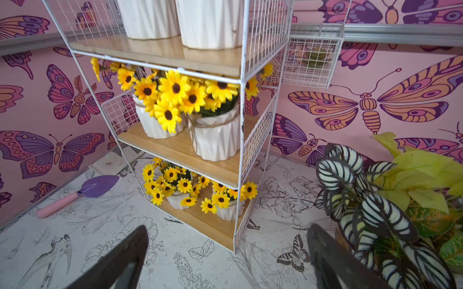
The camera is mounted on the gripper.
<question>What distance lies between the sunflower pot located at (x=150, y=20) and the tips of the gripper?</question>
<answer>About 29.0 cm from the sunflower pot located at (x=150, y=20).</answer>
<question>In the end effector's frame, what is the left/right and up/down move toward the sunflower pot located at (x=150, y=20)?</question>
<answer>To center the sunflower pot located at (x=150, y=20) on the tool axis, the gripper moves 11.8 cm to the left and 13.1 cm up.</answer>
